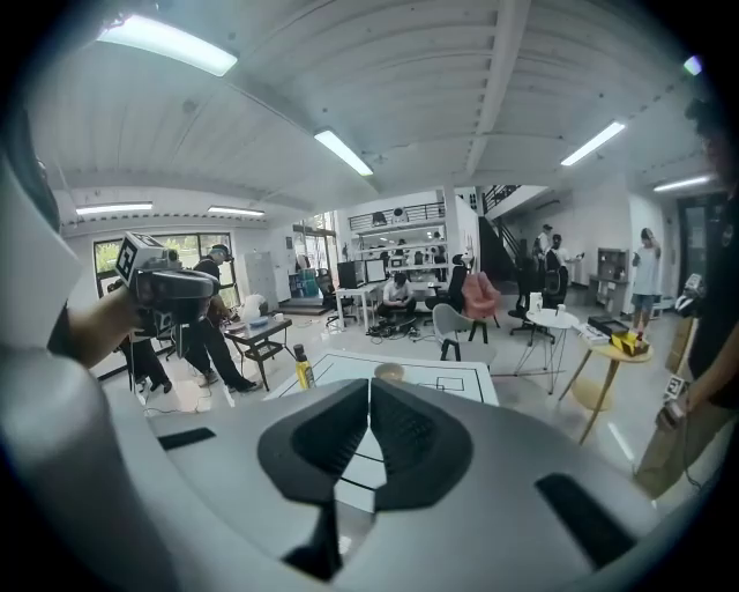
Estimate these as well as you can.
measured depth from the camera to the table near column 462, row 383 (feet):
2
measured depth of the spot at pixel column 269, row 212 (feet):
14
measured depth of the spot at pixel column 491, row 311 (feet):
8
